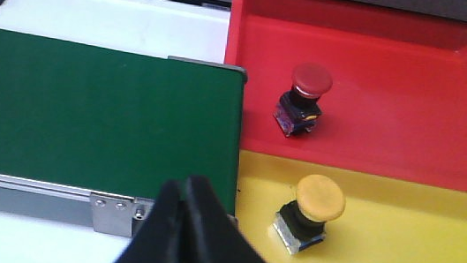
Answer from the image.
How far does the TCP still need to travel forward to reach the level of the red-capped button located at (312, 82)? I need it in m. 0.290m
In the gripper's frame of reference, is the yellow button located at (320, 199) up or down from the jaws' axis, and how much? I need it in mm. down by 122mm
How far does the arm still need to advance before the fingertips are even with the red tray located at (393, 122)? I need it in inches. 13.7in
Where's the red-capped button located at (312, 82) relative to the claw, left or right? right
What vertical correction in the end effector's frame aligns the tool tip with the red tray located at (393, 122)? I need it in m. down by 0.129m
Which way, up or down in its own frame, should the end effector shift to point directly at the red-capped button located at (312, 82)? down
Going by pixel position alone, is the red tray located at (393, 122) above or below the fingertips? above
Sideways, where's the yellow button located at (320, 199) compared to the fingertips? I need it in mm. right by 102mm
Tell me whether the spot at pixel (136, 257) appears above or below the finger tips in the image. below
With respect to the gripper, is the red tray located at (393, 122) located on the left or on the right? right
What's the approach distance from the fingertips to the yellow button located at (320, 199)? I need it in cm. 18.8cm
